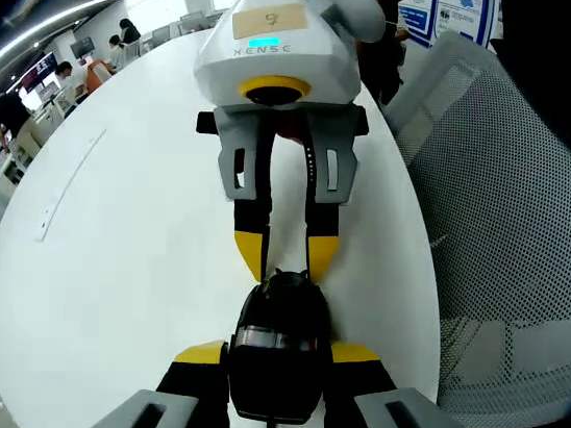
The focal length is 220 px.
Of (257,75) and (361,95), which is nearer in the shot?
(257,75)

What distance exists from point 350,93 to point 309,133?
4.8 cm

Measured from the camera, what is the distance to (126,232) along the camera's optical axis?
0.212 m

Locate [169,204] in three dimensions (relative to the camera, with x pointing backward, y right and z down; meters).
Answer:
(-0.229, -0.132, -0.013)

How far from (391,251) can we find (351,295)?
59mm

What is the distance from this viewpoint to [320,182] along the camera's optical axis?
138 mm

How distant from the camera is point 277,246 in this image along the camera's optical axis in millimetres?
197

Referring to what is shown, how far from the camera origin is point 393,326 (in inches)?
6.02

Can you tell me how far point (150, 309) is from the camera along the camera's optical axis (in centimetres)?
16.5

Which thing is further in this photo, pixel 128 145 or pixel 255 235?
pixel 128 145

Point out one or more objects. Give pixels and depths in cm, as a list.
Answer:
- case (278, 346): 7.6 cm

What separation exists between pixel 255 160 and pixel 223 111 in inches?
1.65

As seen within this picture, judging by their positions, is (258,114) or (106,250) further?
(106,250)

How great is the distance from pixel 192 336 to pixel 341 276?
0.455 ft

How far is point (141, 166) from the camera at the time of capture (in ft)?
0.896

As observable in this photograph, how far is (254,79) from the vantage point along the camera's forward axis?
0.072 m

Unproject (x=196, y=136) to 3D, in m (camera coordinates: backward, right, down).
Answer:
(-0.295, -0.130, -0.116)

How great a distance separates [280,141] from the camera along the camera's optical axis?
0.276 meters
